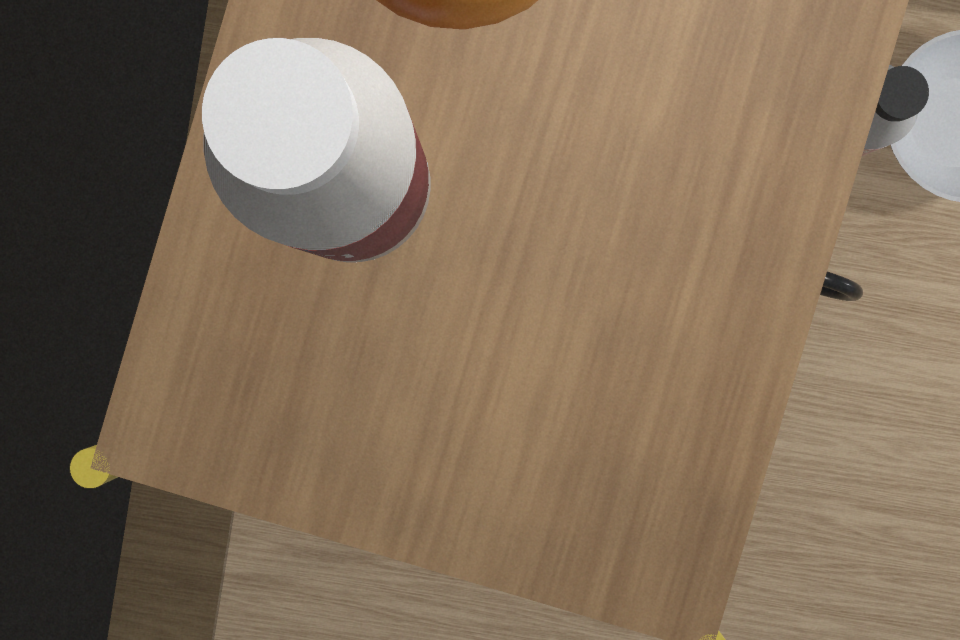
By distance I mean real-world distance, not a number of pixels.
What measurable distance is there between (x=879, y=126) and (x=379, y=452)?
18.57 inches

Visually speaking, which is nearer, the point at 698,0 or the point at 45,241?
the point at 698,0

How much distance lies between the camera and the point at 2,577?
1.340 m

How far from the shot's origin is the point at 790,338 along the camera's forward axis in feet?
1.333

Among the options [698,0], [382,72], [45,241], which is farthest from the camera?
[45,241]

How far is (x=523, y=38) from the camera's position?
1.330 feet

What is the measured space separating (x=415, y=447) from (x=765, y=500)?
0.540m

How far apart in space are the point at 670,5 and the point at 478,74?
0.064 meters

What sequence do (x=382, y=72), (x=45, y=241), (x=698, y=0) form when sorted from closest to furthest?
1. (x=382, y=72)
2. (x=698, y=0)
3. (x=45, y=241)

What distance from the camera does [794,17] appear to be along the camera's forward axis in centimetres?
40.5

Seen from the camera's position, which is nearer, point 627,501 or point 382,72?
point 382,72

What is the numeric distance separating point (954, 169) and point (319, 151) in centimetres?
72.6

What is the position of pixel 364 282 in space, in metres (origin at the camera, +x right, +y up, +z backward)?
(-0.036, 0.012, -0.406)

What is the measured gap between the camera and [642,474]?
1.335ft

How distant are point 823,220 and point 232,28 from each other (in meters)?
0.194

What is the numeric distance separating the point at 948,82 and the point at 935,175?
66 mm

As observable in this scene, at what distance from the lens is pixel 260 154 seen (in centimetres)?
25.8

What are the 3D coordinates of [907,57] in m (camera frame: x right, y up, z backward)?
(0.294, 0.180, -0.891)

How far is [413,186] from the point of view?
1.080 feet

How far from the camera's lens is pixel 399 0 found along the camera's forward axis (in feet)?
1.184

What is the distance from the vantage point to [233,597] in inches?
35.26

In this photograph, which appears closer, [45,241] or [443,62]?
[443,62]

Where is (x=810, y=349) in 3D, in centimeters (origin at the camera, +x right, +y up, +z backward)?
(22.8, -2.0, -89.3)
